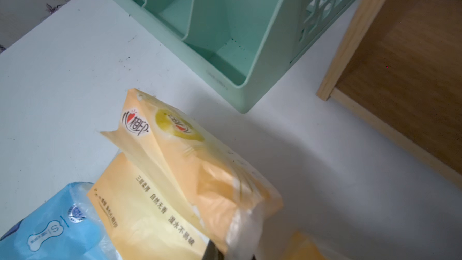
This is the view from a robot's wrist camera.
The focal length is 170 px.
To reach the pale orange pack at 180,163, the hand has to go left.
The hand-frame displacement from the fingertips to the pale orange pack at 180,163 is 0.9 inches to the left, 1.6 inches up and 0.5 inches forward.
